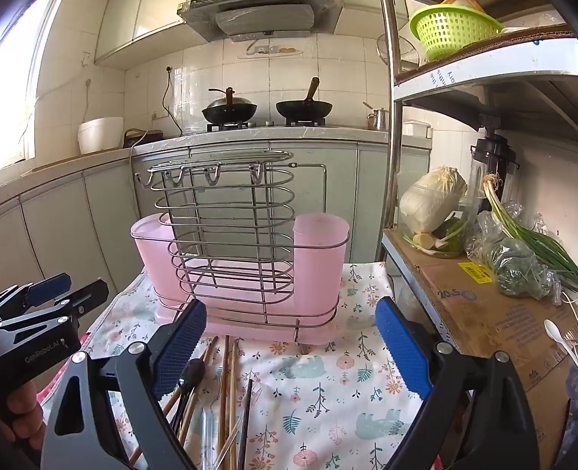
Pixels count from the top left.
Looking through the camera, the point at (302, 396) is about 8.7 inches away.
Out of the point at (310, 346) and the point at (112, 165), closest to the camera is the point at (310, 346).
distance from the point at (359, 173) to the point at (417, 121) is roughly 16.3 inches
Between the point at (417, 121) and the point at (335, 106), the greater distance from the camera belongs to the point at (335, 106).
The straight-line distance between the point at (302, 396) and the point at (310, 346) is 3.2 inches.
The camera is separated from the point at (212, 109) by 43.3 inches.
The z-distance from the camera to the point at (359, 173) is 39.8 inches.
